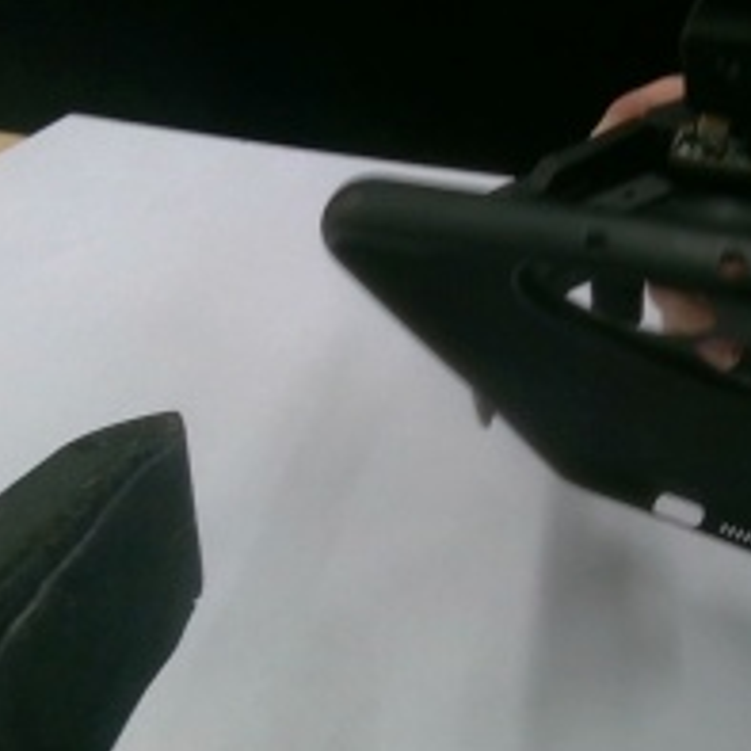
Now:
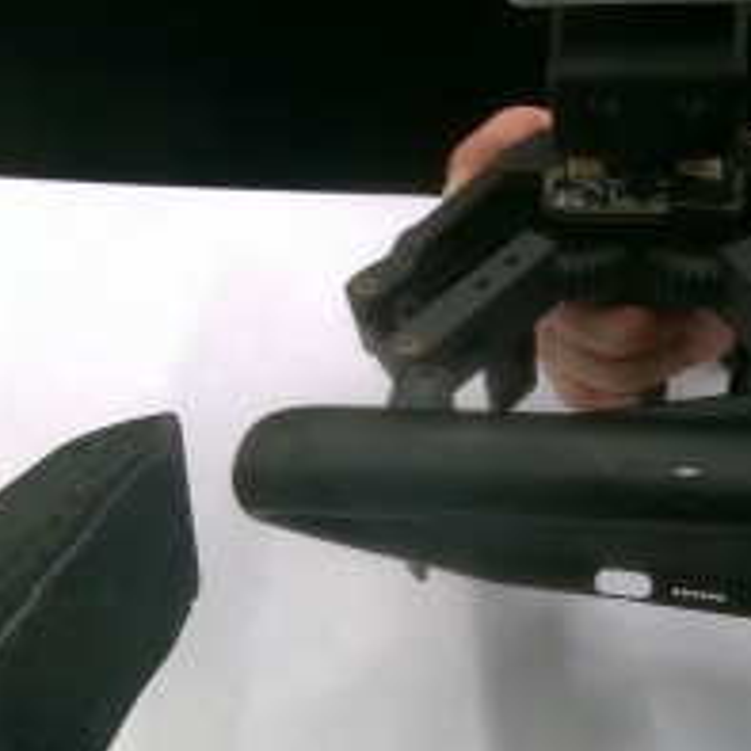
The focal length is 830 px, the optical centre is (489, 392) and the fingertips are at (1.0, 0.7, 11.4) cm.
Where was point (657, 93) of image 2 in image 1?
out of view
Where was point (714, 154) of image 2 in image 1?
out of view
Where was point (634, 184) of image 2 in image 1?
out of view
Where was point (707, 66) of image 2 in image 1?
out of view
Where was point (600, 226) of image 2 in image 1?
[713, 178]
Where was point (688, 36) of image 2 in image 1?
out of view
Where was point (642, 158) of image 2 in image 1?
out of view
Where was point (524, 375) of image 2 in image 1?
[632, 311]
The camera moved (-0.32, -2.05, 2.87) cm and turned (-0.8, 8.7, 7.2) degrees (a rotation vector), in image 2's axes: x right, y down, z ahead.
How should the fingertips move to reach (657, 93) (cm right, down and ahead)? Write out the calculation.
In image 1: out of view, so can't triangulate
Estimated depth ~ 17.6 cm
Right of the camera = (x - centre x) * depth / focal length = (657 - 489) * 17.6 / 830 = 3.6 cm
Down from the camera = (y - centre y) * depth / focal length = (93 - 392) * 17.6 / 830 = -6.3 cm
From the fingertips = (right, down, depth) - fingertips = (3.6, -6.3, 17.6) - (1.0, 0.7, 11.4) = (2.6, -7.0, 6.2) cm
If I closed now, would that point be between the fingertips? no
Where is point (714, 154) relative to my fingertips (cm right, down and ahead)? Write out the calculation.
In image 1: out of view, so can't triangulate
Estimated depth ~ 19.3 cm
Right of the camera = (x - centre x) * depth / focal length = (714 - 489) * 19.3 / 830 = 5.2 cm
Down from the camera = (y - centre y) * depth / focal length = (154 - 392) * 19.3 / 830 = -5.5 cm
From the fingertips = (right, down, depth) - fingertips = (5.2, -5.5, 19.3) - (1.0, 0.7, 11.4) = (4.2, -6.2, 7.9) cm
If I closed now, would that point be between the fingertips? no
